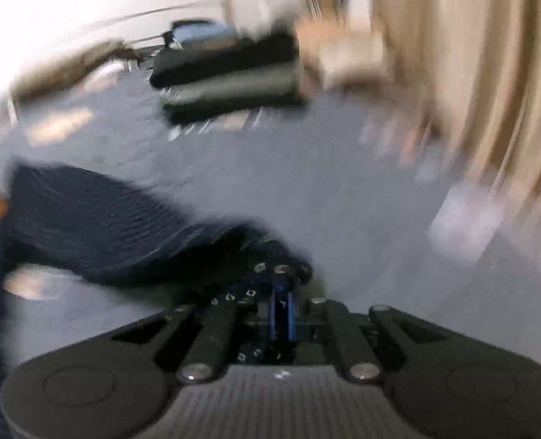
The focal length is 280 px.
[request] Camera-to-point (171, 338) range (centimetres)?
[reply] 6.9
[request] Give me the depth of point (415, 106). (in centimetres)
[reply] 98.6
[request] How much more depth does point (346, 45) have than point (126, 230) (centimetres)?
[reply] 83.5
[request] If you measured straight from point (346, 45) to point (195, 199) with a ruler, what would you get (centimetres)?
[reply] 116.2
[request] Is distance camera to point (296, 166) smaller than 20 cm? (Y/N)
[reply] N
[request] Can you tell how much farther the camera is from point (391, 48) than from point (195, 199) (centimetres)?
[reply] 76.3
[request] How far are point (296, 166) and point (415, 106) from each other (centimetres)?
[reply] 92.8
